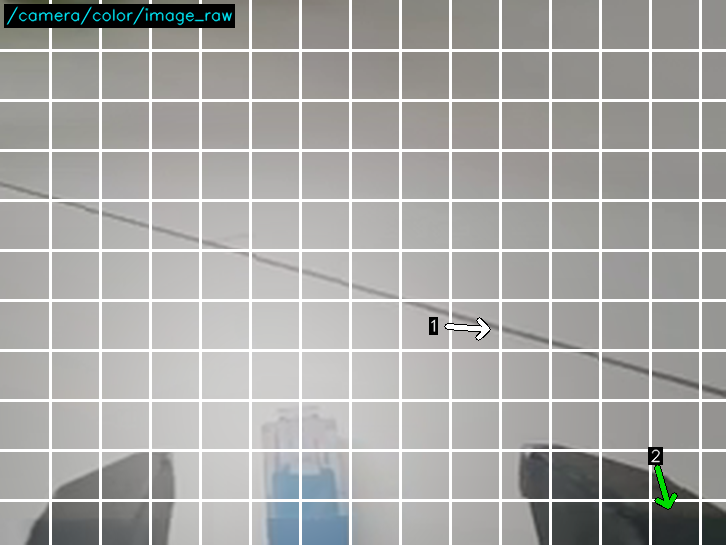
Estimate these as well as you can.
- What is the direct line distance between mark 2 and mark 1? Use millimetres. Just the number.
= 102
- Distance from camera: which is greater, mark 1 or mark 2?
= mark 1
